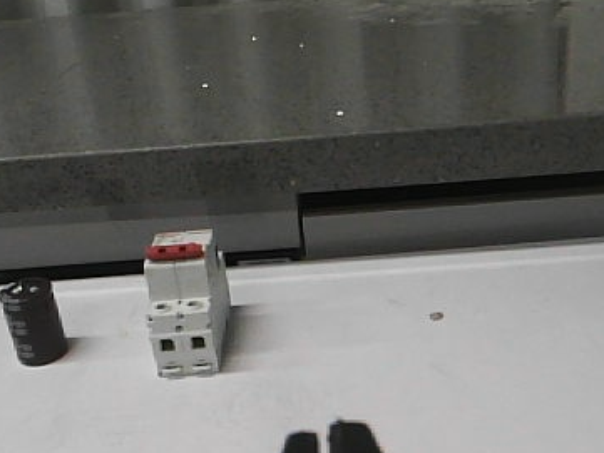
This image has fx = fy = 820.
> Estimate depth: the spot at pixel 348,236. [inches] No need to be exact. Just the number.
23
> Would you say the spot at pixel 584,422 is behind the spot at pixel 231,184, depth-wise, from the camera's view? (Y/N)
N.
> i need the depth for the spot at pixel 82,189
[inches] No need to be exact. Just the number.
22
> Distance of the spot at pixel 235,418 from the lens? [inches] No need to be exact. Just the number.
17
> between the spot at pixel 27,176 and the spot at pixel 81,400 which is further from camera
spot at pixel 27,176
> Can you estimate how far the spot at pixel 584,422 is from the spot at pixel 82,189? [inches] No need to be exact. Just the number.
14
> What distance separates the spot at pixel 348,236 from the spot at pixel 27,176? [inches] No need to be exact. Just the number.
9
